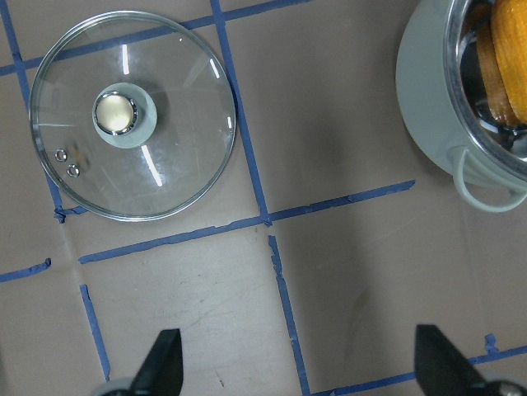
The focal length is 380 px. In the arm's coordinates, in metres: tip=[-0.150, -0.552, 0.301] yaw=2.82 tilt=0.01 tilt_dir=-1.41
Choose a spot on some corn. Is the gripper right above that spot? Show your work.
Corn: pixel (500, 107)
Going straight down, the gripper lands at: (277, 222)
Gap right in the picture ≈ 0.231 m
Gap up in the picture ≈ 0.128 m
Picture right, in the arm's axes = (cos(yaw), sin(yaw)) = (cos(2.82), sin(2.82)) = (-0.949, 0.316)
Picture up, in the arm's axes = (-sin(yaw), cos(yaw)) = (-0.316, -0.949)
Move = gap right × picture right + gap up × picture up = 0.231 × (-0.949, 0.316) + 0.128 × (-0.316, -0.949) = (-0.260, -0.048) m
New position = tip + move = (-0.150, -0.552) + (-0.260, -0.048) = (-0.410, -0.600) m
Length of the move = √((-0.260)² + (-0.048)²) = 0.264 m
Lined up (within 0.02 m)? 0.264 ≥ 0.02, so no
